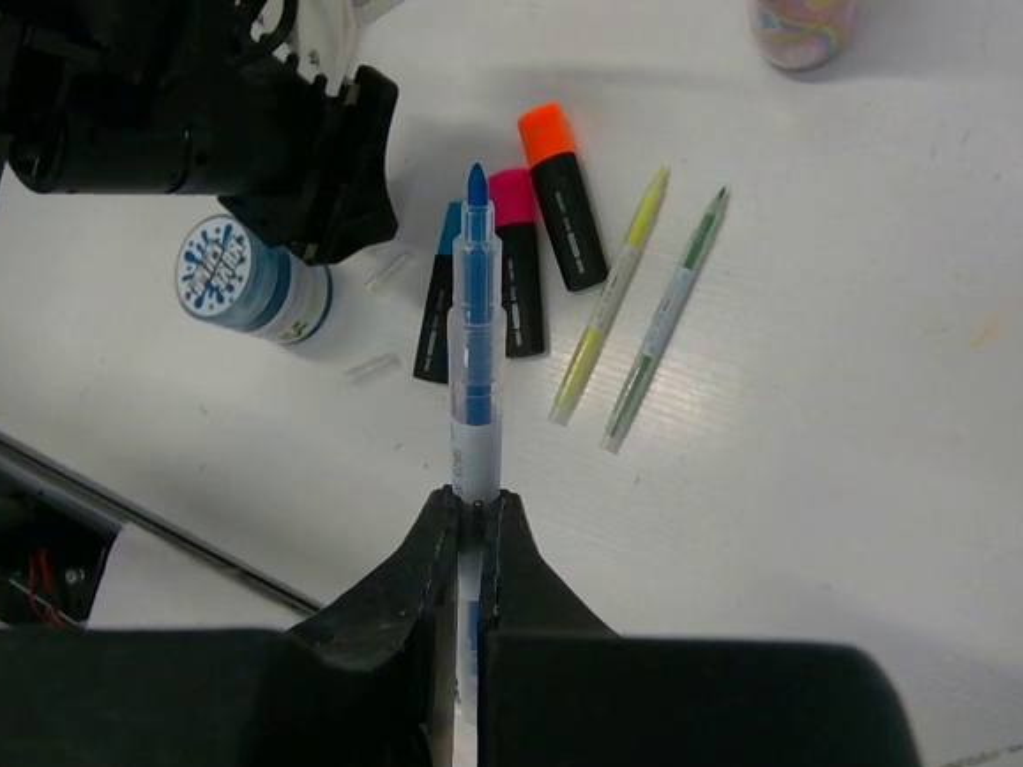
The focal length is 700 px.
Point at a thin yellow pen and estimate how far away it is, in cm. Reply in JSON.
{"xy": [592, 340], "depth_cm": 37.1}
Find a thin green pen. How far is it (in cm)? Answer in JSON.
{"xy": [668, 313], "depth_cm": 35.6}
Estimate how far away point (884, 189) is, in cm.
32.4
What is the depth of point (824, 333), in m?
0.33
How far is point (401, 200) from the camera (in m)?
0.44
